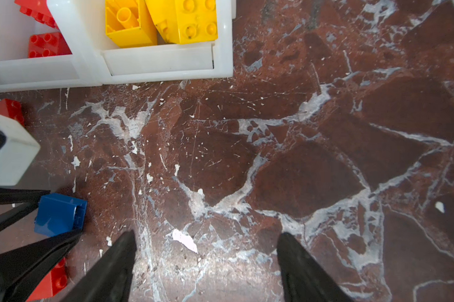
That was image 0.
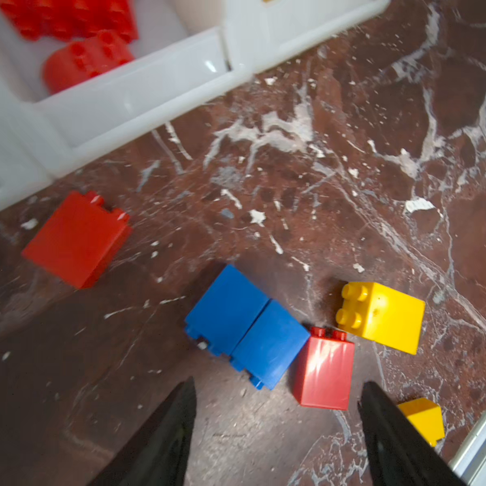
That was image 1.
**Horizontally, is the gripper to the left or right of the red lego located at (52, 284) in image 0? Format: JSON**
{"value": "right"}

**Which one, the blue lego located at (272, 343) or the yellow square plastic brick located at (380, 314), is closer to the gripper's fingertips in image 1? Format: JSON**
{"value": "blue lego"}

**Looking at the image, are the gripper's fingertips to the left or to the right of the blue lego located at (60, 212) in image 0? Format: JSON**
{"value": "right"}

